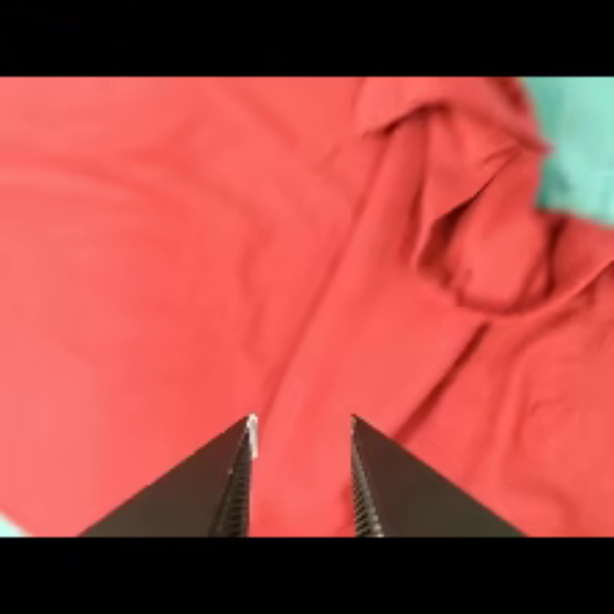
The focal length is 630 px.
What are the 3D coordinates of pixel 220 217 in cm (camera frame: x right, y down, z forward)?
(-3.0, -8.0, 40.6)

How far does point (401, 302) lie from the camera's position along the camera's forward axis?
0.40m

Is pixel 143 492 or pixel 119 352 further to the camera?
pixel 119 352

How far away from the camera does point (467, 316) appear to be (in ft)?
1.26

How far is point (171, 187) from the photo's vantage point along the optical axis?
0.40 m

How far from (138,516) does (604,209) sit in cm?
33.7

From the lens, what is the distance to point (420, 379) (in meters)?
0.39

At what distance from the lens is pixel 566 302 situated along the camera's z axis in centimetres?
36.3

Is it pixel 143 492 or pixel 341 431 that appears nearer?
pixel 143 492

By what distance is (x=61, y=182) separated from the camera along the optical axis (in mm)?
403

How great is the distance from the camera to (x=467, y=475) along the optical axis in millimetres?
394

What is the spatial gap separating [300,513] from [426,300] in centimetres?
16.4

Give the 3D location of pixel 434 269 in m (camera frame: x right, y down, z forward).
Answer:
(0.106, -0.045, 0.396)

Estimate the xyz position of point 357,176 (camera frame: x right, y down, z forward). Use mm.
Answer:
(57, -103, 394)

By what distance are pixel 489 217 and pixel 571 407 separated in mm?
121

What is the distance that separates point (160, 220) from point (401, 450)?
0.982 feet

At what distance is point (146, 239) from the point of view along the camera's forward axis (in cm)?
41.0

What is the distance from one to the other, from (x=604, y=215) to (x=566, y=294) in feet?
0.16

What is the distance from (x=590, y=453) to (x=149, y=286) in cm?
28.9

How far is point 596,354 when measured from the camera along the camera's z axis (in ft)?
1.19

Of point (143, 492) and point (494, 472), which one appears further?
point (494, 472)
